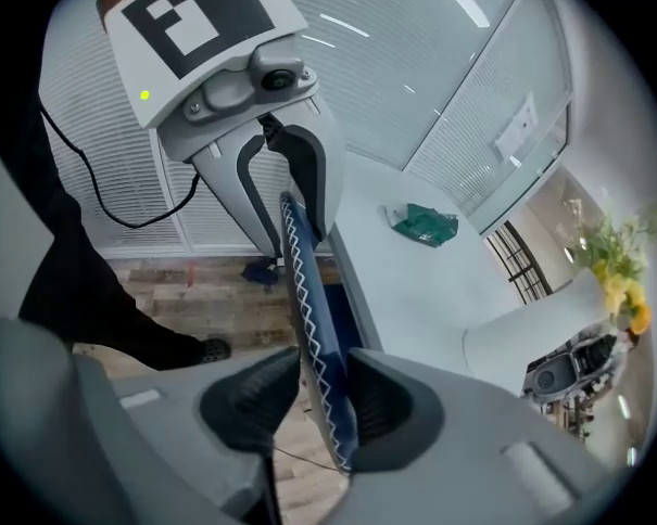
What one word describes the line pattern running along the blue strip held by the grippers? Zigzag
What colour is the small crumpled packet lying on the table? Dark green
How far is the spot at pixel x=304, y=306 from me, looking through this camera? 10.6 cm
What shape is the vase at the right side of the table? Roughly cylindrical
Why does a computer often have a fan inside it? A fan moves air over the hot parts to keep them from overheating.
